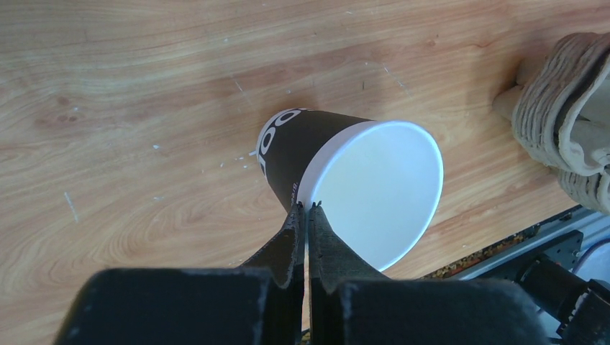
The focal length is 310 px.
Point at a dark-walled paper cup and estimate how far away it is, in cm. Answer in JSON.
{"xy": [361, 164], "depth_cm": 19.3}
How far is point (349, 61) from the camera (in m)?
0.247
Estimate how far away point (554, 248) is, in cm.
44.4
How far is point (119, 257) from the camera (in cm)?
23.9
